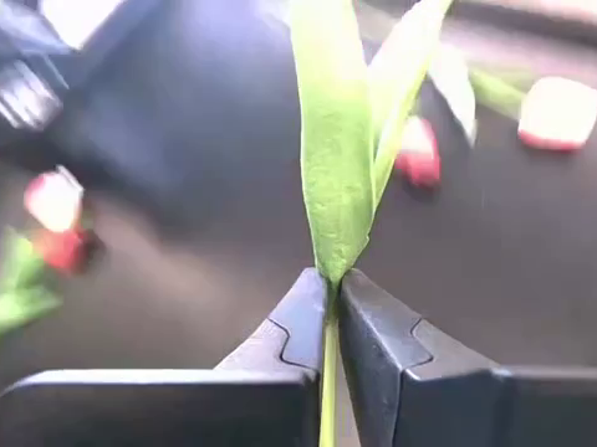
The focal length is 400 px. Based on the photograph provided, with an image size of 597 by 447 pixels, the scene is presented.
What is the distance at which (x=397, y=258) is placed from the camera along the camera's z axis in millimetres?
319

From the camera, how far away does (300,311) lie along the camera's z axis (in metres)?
0.078

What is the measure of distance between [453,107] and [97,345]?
15.30 inches

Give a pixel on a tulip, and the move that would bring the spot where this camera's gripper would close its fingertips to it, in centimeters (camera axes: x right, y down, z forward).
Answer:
(340, 137), offset (-0.1, -3.9, -1.0)

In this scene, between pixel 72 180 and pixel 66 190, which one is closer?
pixel 66 190

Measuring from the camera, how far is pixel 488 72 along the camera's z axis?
35.7cm

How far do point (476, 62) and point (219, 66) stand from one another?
28.3 cm

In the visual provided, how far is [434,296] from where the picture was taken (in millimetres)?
298

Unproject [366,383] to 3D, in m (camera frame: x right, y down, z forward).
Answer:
(0.013, 0.030, 0.077)

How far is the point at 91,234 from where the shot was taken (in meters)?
0.438

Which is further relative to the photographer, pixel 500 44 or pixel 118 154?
pixel 118 154

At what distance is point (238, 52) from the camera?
0.476 meters

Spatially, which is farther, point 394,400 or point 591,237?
point 591,237

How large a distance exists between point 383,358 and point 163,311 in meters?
0.337

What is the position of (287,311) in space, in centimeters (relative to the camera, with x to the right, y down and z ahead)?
(-0.2, 1.7, 7.8)

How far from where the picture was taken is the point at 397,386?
2.38 inches

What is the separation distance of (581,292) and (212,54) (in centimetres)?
45.0

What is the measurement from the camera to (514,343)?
0.269m
